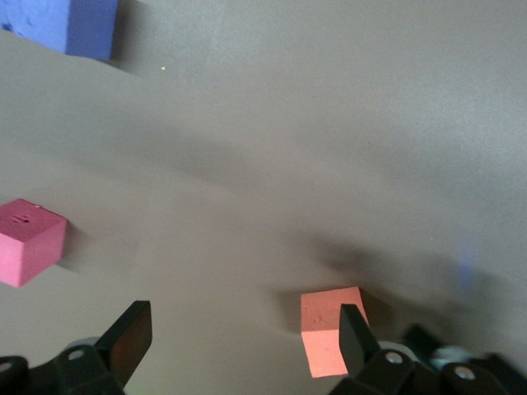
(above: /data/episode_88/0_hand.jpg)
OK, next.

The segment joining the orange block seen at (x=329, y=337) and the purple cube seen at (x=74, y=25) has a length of 333 millimeters.
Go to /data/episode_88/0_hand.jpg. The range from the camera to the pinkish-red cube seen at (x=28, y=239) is 314 millimeters.
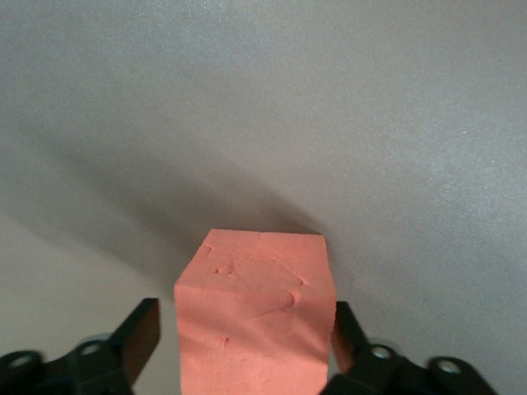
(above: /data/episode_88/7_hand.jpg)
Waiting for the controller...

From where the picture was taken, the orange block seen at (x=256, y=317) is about 114 millimeters away.
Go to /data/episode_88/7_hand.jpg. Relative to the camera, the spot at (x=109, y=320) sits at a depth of 204 millimeters.
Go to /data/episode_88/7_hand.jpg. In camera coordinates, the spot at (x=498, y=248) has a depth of 164 millimeters.
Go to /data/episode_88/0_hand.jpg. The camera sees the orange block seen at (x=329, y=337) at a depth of 291 millimeters.
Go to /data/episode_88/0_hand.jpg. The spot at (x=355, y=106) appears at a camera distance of 281 millimeters.
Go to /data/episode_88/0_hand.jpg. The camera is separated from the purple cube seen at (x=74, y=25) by 239 millimeters.
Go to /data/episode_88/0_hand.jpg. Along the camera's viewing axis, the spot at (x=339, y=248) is 329 millimeters out.
